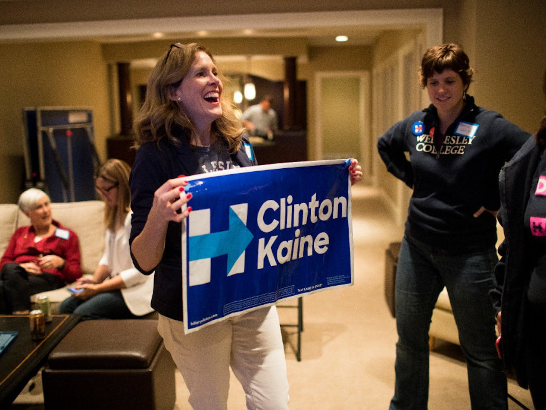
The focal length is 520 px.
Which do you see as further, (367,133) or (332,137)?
(332,137)

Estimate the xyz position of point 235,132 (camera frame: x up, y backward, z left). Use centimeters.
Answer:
(20, -146, 11)

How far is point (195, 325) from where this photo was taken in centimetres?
128

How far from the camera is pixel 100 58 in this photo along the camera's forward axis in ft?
28.1

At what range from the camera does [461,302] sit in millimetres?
1774

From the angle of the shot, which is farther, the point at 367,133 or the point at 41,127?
the point at 367,133

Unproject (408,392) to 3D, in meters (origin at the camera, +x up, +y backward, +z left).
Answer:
(-0.71, -1.96, -0.51)

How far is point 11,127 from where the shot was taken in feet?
20.1

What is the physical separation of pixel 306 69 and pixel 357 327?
26.3 feet

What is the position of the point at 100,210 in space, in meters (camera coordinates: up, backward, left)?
(-0.03, -3.35, 1.11)

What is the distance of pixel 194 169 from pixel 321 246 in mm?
460

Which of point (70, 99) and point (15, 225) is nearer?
point (15, 225)

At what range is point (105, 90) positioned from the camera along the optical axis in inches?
344

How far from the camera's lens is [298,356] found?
2.93 meters

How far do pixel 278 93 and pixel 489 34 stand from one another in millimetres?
7901

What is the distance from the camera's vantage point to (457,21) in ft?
13.2

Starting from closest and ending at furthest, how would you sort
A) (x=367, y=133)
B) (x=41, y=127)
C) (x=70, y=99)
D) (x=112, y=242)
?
1. (x=112, y=242)
2. (x=41, y=127)
3. (x=70, y=99)
4. (x=367, y=133)

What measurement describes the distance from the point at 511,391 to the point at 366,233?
12.4 feet

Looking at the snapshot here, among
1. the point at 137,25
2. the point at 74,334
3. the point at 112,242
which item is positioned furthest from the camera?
the point at 137,25

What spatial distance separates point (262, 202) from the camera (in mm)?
1393

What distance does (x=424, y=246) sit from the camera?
183 centimetres

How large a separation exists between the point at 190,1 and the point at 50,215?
6.80 ft

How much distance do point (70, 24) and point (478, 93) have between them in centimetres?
322
